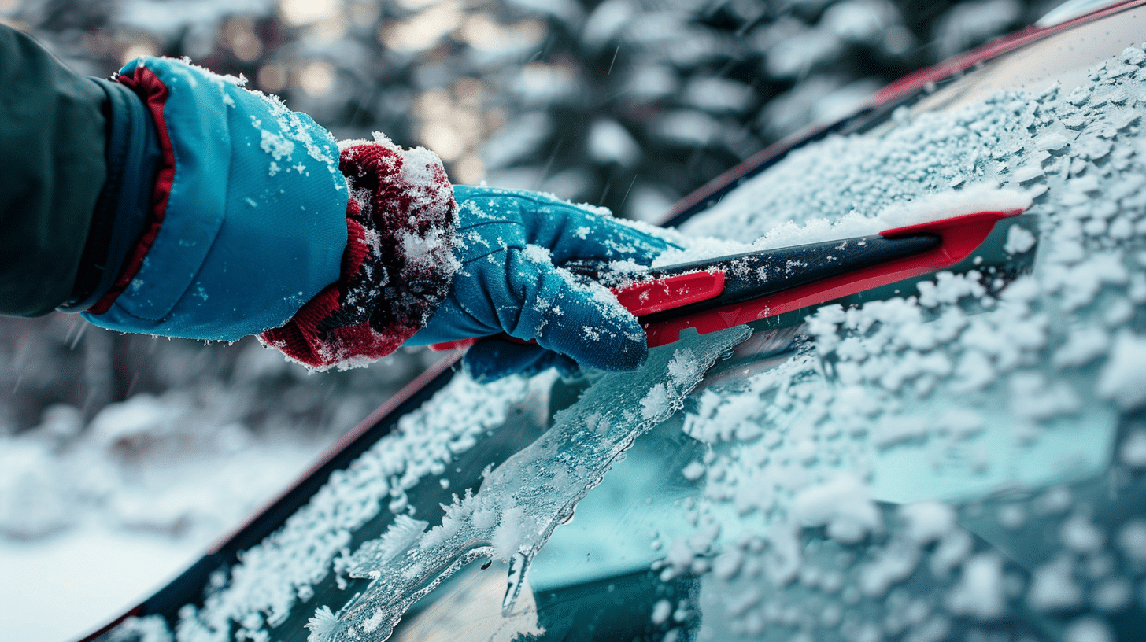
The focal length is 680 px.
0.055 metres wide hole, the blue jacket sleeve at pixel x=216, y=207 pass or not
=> no
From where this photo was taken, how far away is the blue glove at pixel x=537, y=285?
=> Roughly 39.3 centimetres from the viewpoint.
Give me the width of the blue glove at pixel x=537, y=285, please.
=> 10.6 centimetres, roughly.
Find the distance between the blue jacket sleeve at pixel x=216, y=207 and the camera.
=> That's 31.8 centimetres.
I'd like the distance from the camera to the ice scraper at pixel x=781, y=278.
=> Its depth is about 36.0 centimetres.
